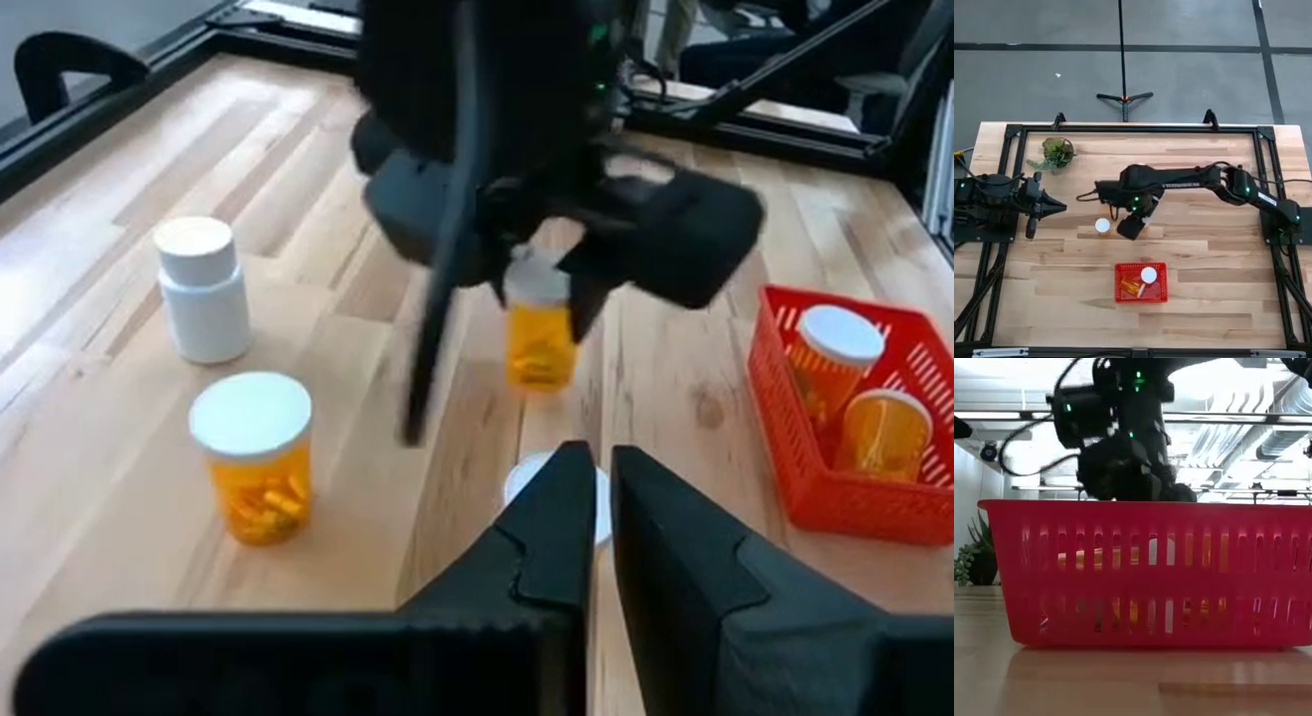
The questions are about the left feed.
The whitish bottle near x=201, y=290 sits 0.335 m from the camera.
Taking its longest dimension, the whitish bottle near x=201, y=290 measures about 0.078 m.
